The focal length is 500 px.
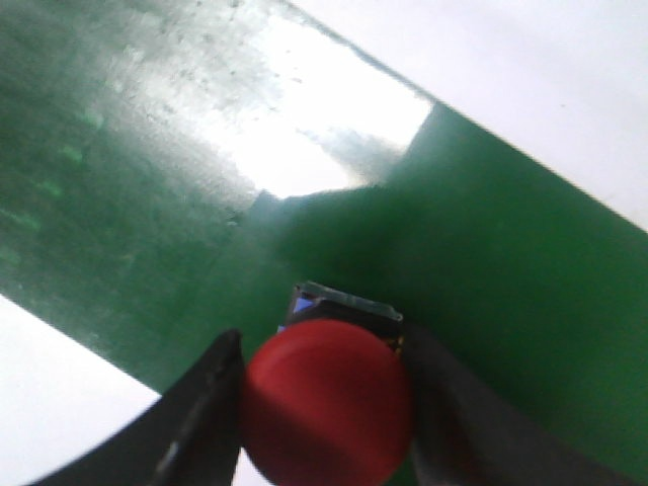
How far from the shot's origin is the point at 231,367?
0.096m

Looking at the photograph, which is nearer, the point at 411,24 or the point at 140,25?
the point at 140,25

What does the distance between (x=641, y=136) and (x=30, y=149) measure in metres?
0.278

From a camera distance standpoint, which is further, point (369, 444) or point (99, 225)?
point (99, 225)

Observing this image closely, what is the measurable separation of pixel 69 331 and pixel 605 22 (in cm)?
28.4

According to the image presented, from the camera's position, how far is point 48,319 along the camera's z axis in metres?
0.189

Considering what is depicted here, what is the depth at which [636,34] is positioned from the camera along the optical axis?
0.252m

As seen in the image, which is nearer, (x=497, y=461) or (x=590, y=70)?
(x=497, y=461)

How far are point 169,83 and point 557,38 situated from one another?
192 mm

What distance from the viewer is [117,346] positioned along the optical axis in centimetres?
18.9

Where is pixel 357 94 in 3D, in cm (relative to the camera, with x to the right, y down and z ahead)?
(1.3, -5.0, 18.1)

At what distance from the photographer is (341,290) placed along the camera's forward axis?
0.185m

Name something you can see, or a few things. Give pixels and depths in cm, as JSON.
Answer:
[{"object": "red cap", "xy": [326, 400], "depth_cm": 9.0}]

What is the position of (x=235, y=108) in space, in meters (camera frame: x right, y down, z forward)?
(-0.031, -0.045, 0.183)

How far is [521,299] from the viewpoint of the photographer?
18.3 cm

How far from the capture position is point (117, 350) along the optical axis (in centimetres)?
18.9

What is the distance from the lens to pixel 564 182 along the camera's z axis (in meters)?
0.180

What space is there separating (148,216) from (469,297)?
0.402ft
